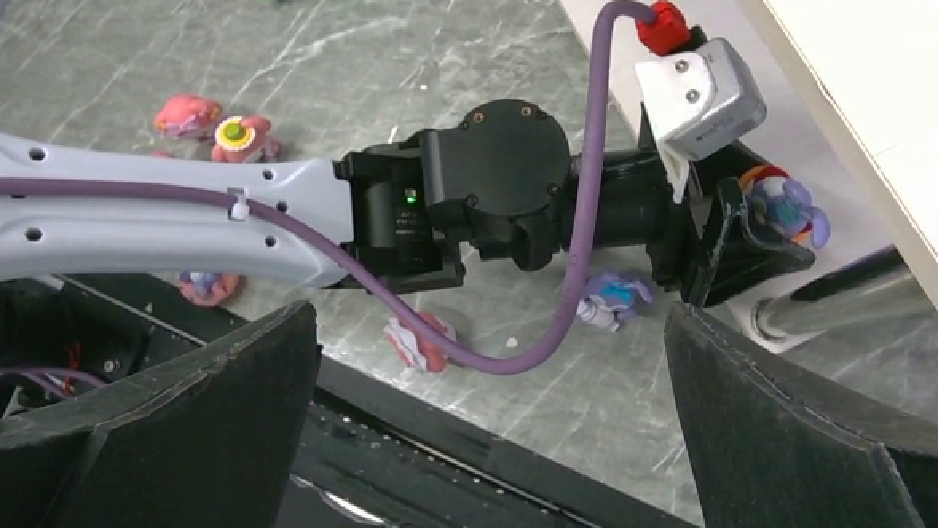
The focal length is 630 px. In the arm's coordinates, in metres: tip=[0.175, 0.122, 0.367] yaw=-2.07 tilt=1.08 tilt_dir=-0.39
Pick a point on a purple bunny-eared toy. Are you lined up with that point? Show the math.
Purple bunny-eared toy: pixel (613, 295)
Where the gripper would land if lowered straight down: (606, 350)
Gap right in the picture ~ 0.009 m
Gap up in the picture ~ 0.037 m
Picture right, in the arm's axes = (cos(yaw), sin(yaw)) = (cos(-2.07), sin(-2.07)) = (-0.479, -0.878)
Picture up, in the arm's axes = (-sin(yaw), cos(yaw)) = (0.878, -0.479)
Move = gap right * picture right + gap up * picture up = 0.009 * (-0.479, -0.878) + 0.037 * (0.878, -0.479) = (0.028, -0.026) m
Goal = tip + move = (0.175, 0.122) + (0.028, -0.026) = (0.203, 0.096) m
Distance to move = sqrt(0.028**2 + (-0.026)**2) = 0.038 m
Lined up (within 0.02 m)? 0.038 >= 0.02, so no
